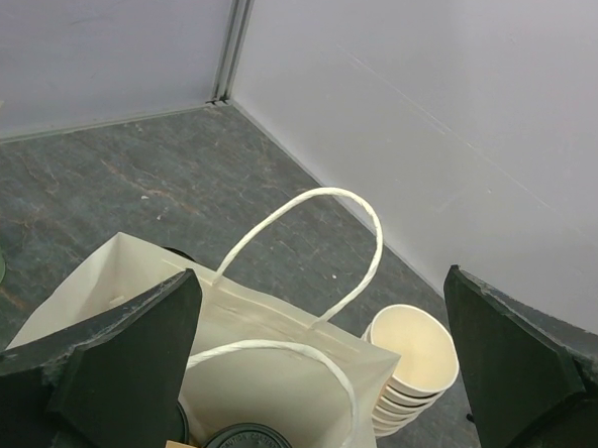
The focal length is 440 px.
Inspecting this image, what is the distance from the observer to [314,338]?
0.308 m

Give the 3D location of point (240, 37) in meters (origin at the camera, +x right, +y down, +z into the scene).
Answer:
(-0.121, -0.392, 0.929)

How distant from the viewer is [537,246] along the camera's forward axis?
0.646 m

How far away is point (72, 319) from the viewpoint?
27.0 cm

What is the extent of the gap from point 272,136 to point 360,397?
0.726m

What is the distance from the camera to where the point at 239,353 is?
337 mm

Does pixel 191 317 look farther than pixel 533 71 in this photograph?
No

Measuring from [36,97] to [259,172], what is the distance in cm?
38.9

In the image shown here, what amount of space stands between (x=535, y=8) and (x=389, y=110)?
263mm

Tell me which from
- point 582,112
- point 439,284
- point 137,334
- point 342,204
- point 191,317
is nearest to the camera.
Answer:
point 137,334

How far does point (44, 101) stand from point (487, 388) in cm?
85.8

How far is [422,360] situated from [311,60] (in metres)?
0.615

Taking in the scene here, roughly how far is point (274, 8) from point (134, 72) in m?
0.293

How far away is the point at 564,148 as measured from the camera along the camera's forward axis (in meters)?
0.585

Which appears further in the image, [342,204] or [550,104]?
[342,204]

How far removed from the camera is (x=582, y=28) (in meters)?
0.533

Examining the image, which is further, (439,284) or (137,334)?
(439,284)

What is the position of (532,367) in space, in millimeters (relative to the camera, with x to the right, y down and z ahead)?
(47, 29, 84)

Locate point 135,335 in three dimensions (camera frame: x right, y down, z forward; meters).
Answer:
(-0.037, 0.025, 0.101)

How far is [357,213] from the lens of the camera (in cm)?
84.3

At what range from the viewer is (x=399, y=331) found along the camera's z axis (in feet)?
1.381

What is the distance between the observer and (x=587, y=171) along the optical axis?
0.572 metres

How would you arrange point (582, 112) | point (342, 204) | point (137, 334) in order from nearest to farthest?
point (137, 334) < point (582, 112) < point (342, 204)
